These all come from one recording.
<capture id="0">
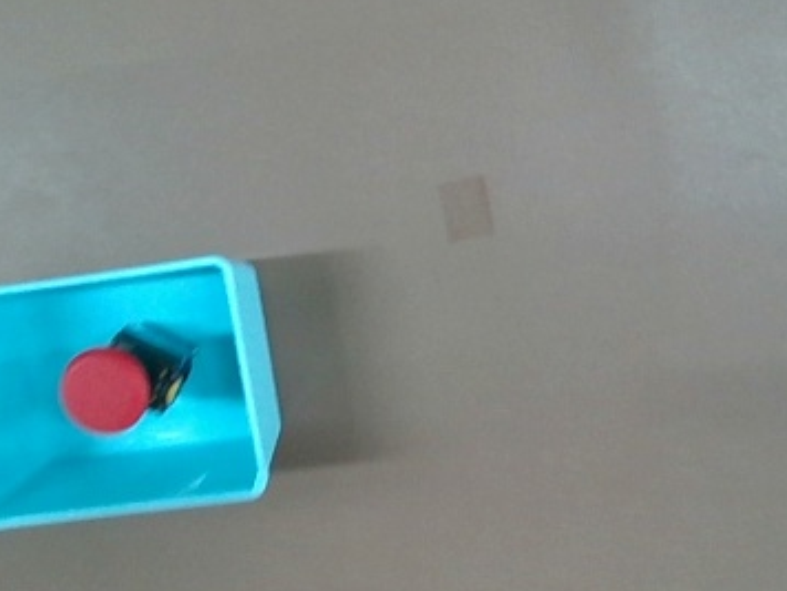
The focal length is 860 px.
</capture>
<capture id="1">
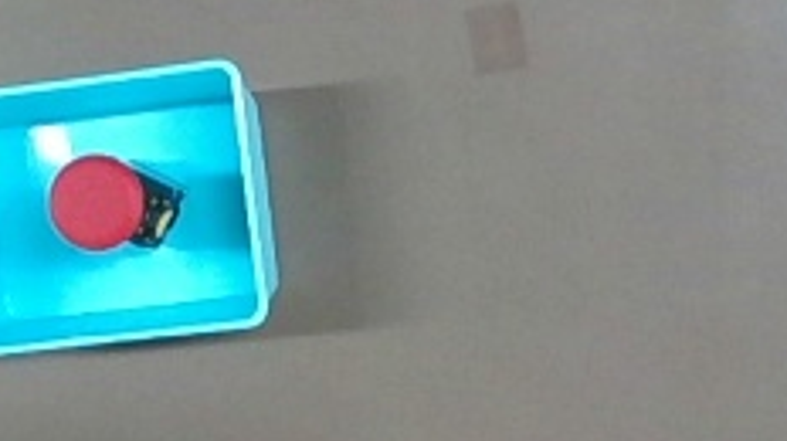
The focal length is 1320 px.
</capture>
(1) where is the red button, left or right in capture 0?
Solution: Left
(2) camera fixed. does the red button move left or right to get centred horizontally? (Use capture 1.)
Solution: Right
